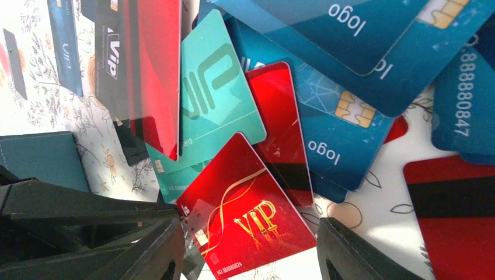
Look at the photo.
If a robot sorting these two by position mixed up its rule and ordered them right-to-left instead of left-to-right, which comes first, the red VIP card at 248,228 or the blue card at 463,133?
=> The blue card
Horizontally speaking, is the blue card at 463,133 between the red VIP card at 248,228 and the right edge of the image?
=> Yes
Which is nearer to bumping into the bottom border of the picture: the blue card at 463,133 or the red VIP card at 248,228?
=> The red VIP card
Scanning the photo from top to bottom, do you reach the red VIP card at 248,228 after the blue card at 463,133?
=> Yes
